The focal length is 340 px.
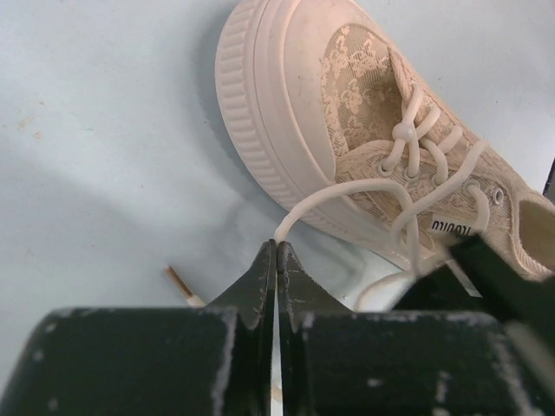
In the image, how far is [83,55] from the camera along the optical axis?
13.6 cm

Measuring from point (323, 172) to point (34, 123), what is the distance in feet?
0.381

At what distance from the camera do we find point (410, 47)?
241 millimetres

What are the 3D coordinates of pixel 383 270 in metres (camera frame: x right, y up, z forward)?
(0.073, -0.043, 0.239)

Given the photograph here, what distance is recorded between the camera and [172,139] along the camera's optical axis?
157 mm

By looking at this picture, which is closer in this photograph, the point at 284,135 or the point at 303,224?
the point at 284,135

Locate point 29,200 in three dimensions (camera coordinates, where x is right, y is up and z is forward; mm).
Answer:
(-96, 4, 129)

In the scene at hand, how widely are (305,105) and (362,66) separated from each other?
45 mm

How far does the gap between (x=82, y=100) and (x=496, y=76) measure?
1.098 feet

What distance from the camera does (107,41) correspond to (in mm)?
140

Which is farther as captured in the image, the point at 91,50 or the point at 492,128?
the point at 492,128

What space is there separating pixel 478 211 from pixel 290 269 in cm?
11.4

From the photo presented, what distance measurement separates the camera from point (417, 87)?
6.47 inches

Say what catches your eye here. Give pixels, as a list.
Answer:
- off-white lace (334, 193)

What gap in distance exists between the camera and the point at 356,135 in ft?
0.564

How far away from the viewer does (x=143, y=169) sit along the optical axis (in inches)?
5.93

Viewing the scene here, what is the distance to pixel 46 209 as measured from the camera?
132 millimetres
